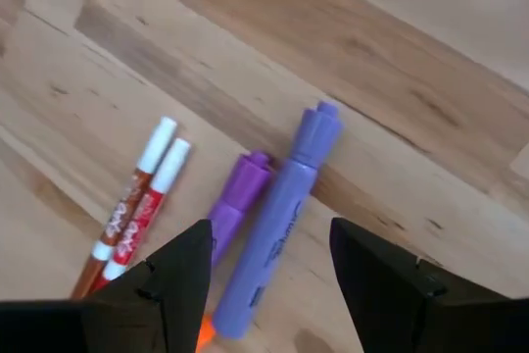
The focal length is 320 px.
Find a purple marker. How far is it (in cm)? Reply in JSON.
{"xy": [320, 128], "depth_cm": 13.9}
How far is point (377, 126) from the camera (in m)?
0.146
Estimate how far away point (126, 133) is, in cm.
18.2
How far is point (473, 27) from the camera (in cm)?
13.3
